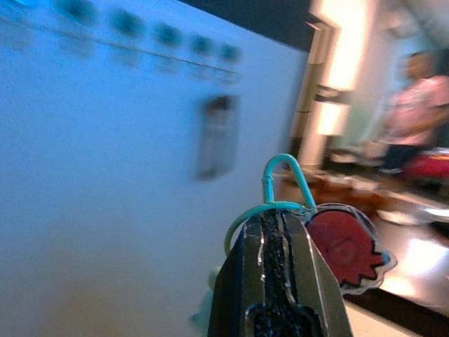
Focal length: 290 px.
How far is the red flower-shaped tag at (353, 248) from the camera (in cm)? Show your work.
Actual size ≈ 3.5 cm
Edge pixels: (328, 202), (375, 287)
Size in pixels = sqrt((375 - 328)^2 + (287 - 202)^2) = 97 px
Distance from the camera = focal length * actual size / size in pixels = 290 * 3.5 / 97 = 10.5 cm
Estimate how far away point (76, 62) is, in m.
0.245
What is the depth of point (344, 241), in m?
0.108
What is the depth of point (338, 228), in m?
0.109
